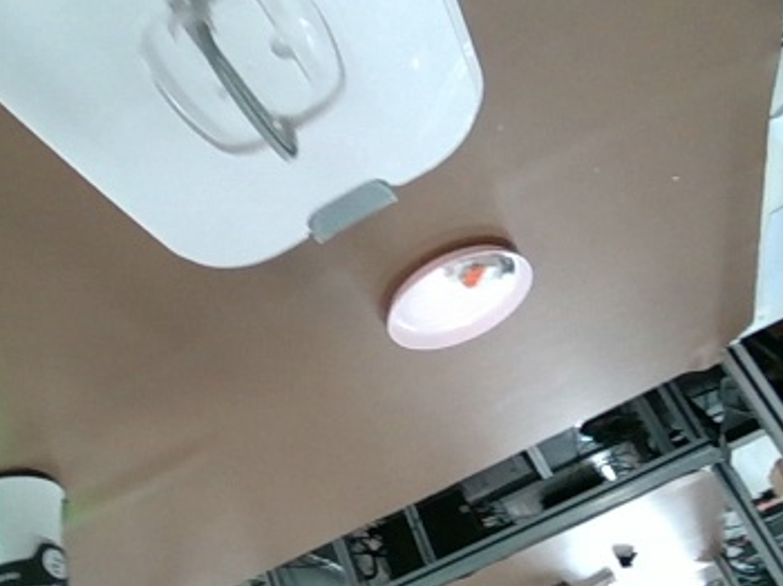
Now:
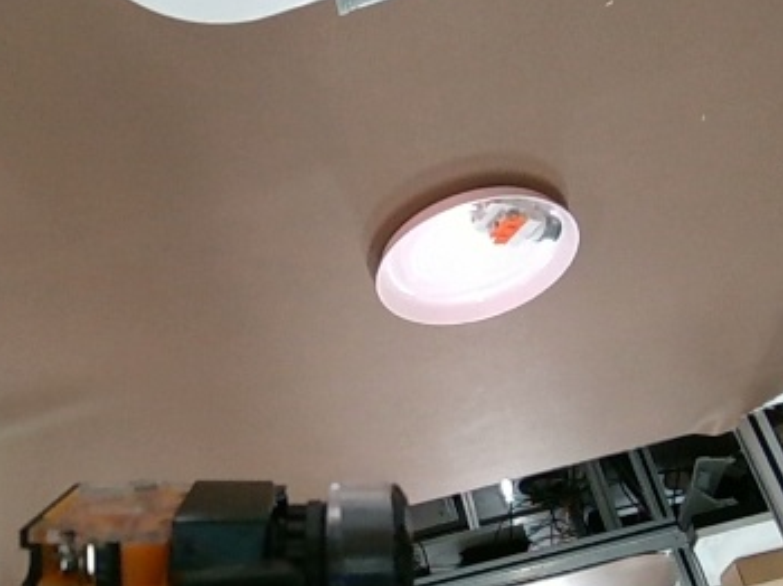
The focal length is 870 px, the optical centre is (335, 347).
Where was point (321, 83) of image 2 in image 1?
hidden
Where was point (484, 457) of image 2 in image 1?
[516, 427]
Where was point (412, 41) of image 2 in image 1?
hidden
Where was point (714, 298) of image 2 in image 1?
[659, 274]
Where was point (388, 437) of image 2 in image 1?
[431, 431]
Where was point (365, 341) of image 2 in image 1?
[393, 368]
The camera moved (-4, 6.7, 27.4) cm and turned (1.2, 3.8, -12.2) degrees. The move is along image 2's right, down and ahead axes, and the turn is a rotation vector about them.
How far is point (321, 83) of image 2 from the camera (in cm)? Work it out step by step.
Same point in image 1: hidden, so can't triangulate
Depth ≈ 58.3 cm
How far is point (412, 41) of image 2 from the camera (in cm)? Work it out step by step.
Same point in image 1: hidden, so can't triangulate
Depth ≈ 56.7 cm
